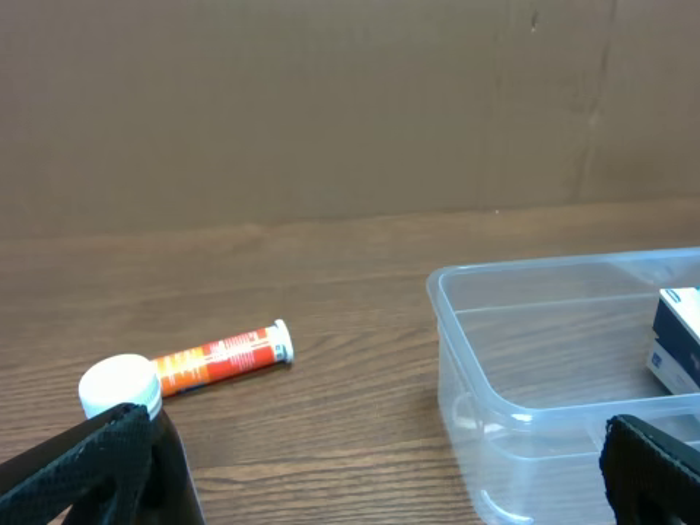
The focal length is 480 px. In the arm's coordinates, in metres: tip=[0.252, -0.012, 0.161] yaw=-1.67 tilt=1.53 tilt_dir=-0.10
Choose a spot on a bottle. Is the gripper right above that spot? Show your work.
Bottle: pixel (118, 381)
Where the gripper would land: below the picture
Offset right in the picture: about -0.106 m
Offset up in the picture: about 0.082 m
Picture right, in the arm's axes = (cos(yaw), sin(yaw)) = (cos(-1.67), sin(-1.67)) = (-0.099, -0.995)
Picture up, in the arm's axes = (-sin(yaw), cos(yaw)) = (0.995, -0.099)
Move = offset right * picture right + offset up * picture up = -0.106 * (-0.099, -0.995) + 0.082 * (0.995, -0.099) = (0.092, 0.097) m
Goal = tip + move = (0.252, -0.012) + (0.092, 0.097) = (0.344, 0.085) m
Length of the move = sqrt(0.092^2 + 0.097^2) = 0.134 m
Lined up (within 0.02 m)? 0.134 >= 0.02, so no
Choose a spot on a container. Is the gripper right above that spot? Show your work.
Container: pixel (537, 311)
Where the gripper would land: below the picture
Offset right in the picture: about 0.114 m
Offset up in the picture: about 0.206 m
Picture right, in the arm's axes = (cos(yaw), sin(yaw)) = (cos(-1.67), sin(-1.67)) = (-0.099, -0.995)
Picture up, in the arm's axes = (-sin(yaw), cos(yaw)) = (0.995, -0.099)
Move = offset right * picture right + offset up * picture up = 0.114 * (-0.099, -0.995) + 0.206 * (0.995, -0.099) = (0.194, -0.134) m
Goal = tip + move = (0.252, -0.012) + (0.194, -0.134) = (0.446, -0.146) m
Length of the move = sqrt(0.194^2 + (-0.134)^2) = 0.236 m
Lined up (within 0.02 m)? 0.236 >= 0.02, so no
